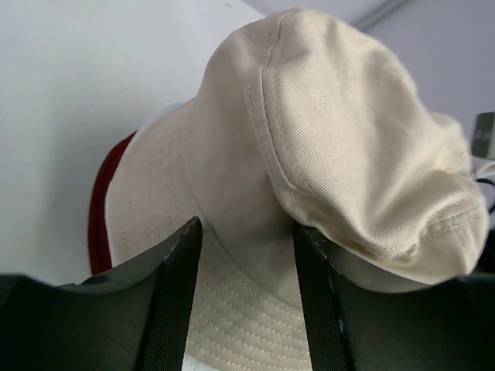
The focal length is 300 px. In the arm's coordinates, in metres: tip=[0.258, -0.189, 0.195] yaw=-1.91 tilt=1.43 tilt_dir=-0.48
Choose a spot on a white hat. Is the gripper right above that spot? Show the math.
White hat: pixel (308, 127)
Spot straight below the gripper: (246, 223)
Offset right in the picture ≈ -0.013 m (as if seen from straight overhead; perspective puts the point's pixel right of the landing spot)
Offset up in the picture ≈ 0.023 m
Picture right, in the arm's axes = (cos(yaw), sin(yaw)) = (cos(-1.91), sin(-1.91)) = (-0.333, -0.943)
Picture up, in the arm's axes = (-sin(yaw), cos(yaw)) = (0.943, -0.333)
Move = offset right × picture right + offset up × picture up = -0.013 × (-0.333, -0.943) + 0.023 × (0.943, -0.333) = (0.026, 0.005) m
Goal = tip + move = (0.258, -0.189) + (0.026, 0.005) = (0.284, -0.184) m
Distance to move = √(0.026² + 0.005²) = 0.026 m
Lined up (within 0.02 m)? 0.026 ≥ 0.02, so no
